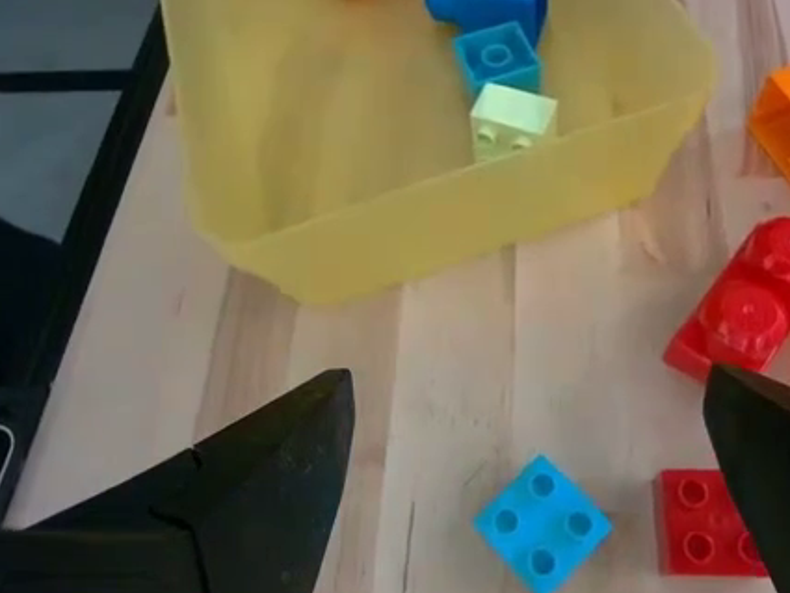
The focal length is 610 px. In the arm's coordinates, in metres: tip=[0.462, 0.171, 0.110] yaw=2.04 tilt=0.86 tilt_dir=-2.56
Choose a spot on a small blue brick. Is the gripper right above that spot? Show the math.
Small blue brick: pixel (545, 527)
Where the gripper would land: (558, 494)
Offset right in the picture ≈ -0.004 m
Offset up in the picture ≈ -0.009 m
Picture right, in the arm's axes = (cos(yaw), sin(yaw)) = (cos(2.04), sin(2.04)) = (-0.452, 0.892)
Picture up, in the arm's axes = (-sin(yaw), cos(yaw)) = (-0.892, -0.452)
Move = offset right × picture right + offset up × picture up = -0.004 × (-0.452, 0.892) + (-0.009) × (-0.892, -0.452) = (0.010, 0.000) m
Goal = tip + move = (0.462, 0.171) + (0.010, 0.000) = (0.472, 0.171) m
Length of the move = √(0.010² + 0.000²) = 0.010 m
Lined up (within 0.02 m)? 0.010 < 0.02, so yes
